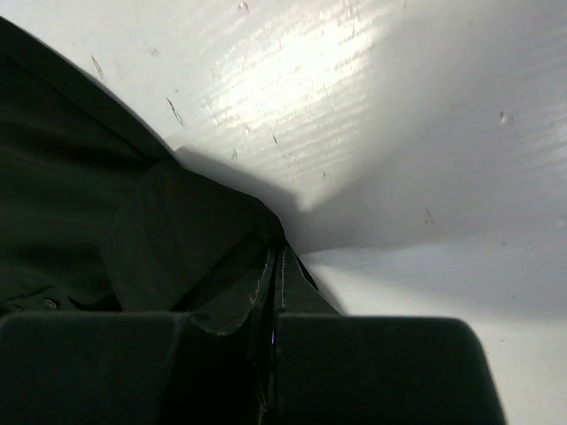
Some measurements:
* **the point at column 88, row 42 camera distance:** 13.2 cm.
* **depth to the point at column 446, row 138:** 10.1 cm.
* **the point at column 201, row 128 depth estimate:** 13.4 cm.
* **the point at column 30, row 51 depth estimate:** 14.1 cm.
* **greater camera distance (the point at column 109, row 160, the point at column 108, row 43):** The point at column 109, row 160.
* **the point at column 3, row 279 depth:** 22.8 cm.
